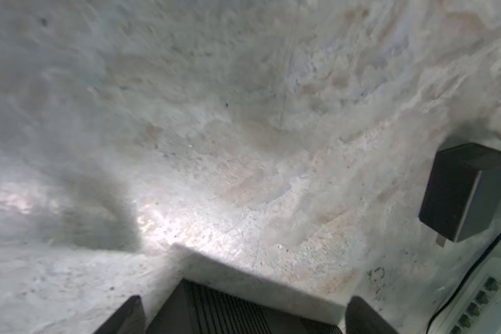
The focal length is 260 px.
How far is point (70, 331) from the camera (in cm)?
11.1
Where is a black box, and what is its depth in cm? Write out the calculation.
Position in the image: (470, 170)
Endpoints: (444, 236), (481, 145)
Span in pixels = √((481 - 444)² + (236 - 145)²) = 98 px
Real span ≈ 5.7 cm
Depth = focal length × real span / span in pixels = 260 × 5.7 / 98 = 15.1 cm
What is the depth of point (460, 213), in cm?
15.2
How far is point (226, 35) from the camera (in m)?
0.09
